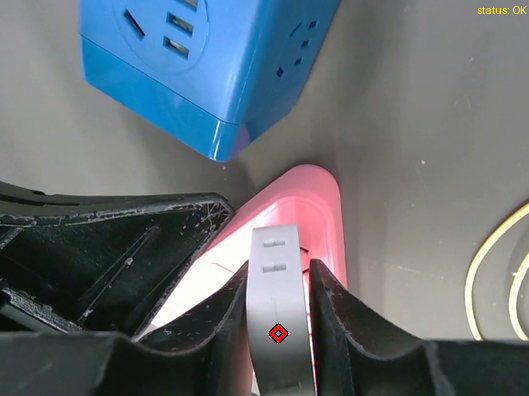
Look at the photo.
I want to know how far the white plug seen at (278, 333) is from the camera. Somewhere near 10.0 cm.
